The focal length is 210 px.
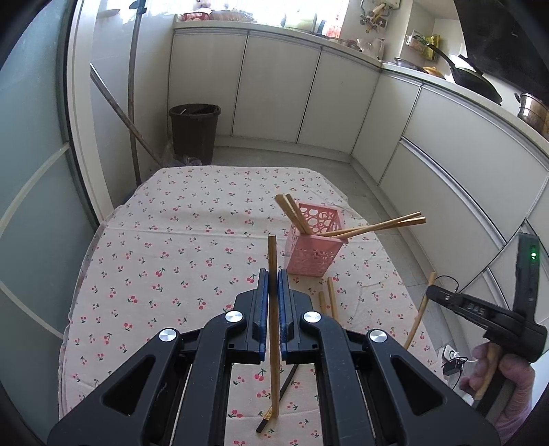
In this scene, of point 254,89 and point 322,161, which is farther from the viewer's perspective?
point 322,161

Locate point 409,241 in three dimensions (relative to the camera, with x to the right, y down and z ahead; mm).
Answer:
(655, 81, 872)

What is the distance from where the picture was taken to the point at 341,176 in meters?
1.25

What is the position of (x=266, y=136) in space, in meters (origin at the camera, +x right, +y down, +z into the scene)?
(-0.050, -0.534, 1.206)

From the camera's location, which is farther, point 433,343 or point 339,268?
point 433,343

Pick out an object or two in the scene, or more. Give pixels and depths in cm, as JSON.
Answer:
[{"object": "dark chopstick", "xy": [290, 378], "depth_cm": 22.5}, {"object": "dark bin", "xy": [195, 132], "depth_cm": 85.3}, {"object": "cherry-print tablecloth", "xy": [172, 247], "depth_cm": 34.2}, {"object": "wooden chopstick", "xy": [273, 261], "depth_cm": 13.5}, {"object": "pink perforated holder", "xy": [314, 245], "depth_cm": 30.1}]

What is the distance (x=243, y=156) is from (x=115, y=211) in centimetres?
89.7

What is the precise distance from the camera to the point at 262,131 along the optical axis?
3.887ft

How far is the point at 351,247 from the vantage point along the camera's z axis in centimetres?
42.9

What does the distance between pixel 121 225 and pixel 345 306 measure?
451 millimetres

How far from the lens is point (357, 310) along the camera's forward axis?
1.052ft

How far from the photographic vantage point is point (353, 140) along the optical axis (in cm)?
127.9

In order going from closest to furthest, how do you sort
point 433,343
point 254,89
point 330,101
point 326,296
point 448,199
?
point 326,296 → point 433,343 → point 448,199 → point 254,89 → point 330,101

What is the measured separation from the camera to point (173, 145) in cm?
91.0

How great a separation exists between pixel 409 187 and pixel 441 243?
31.8cm

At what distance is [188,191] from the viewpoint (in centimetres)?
45.3

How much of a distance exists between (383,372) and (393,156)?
45.21 inches

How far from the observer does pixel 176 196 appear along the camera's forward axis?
43.7 cm
